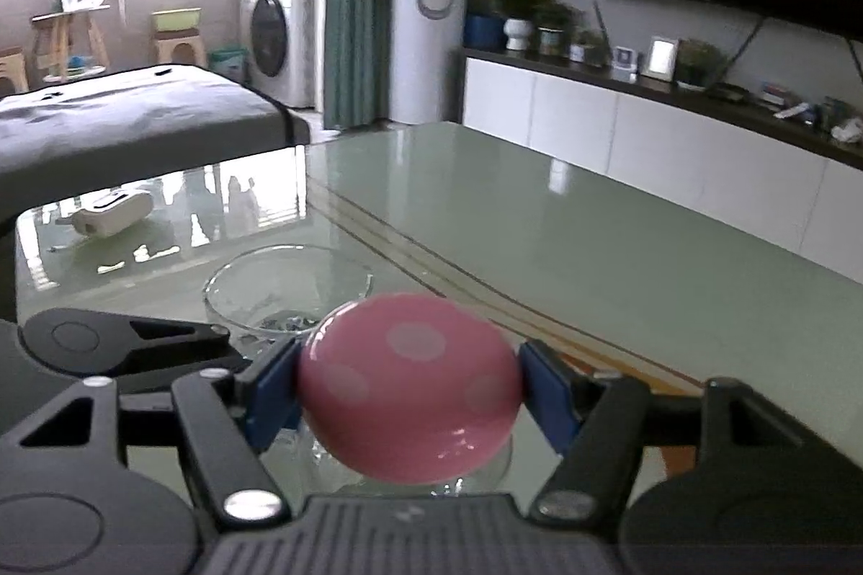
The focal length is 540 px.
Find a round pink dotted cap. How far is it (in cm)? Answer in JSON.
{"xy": [408, 384], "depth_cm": 11.7}
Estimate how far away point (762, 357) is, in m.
0.365
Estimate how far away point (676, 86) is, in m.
1.747
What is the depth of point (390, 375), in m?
0.118
